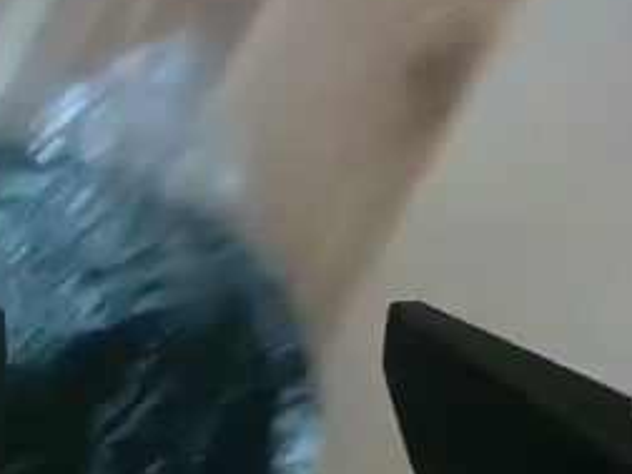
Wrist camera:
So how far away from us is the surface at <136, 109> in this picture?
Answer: 15.8 centimetres
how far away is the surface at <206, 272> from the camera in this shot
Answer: 16.0 centimetres
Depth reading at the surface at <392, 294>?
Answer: 17.3 centimetres
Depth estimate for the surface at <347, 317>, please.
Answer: 17.0 centimetres
